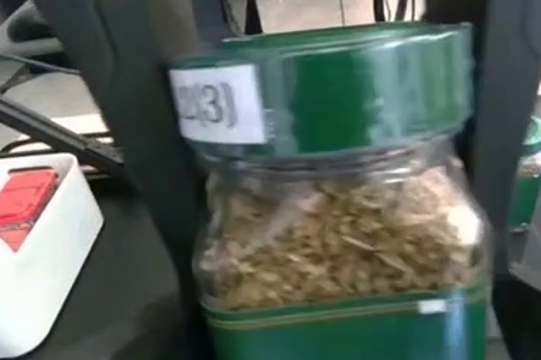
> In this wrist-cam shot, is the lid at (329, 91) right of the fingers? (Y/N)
N
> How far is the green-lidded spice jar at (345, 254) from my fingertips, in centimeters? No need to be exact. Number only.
4
